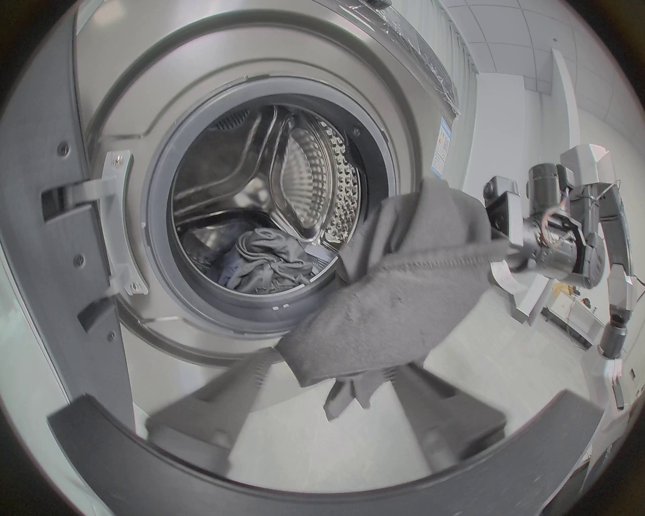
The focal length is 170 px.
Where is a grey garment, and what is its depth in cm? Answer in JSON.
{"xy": [274, 262], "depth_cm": 34.8}
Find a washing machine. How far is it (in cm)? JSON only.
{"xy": [247, 129], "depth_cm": 34.3}
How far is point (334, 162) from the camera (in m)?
0.48
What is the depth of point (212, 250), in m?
0.42
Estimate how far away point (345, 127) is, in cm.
19.4
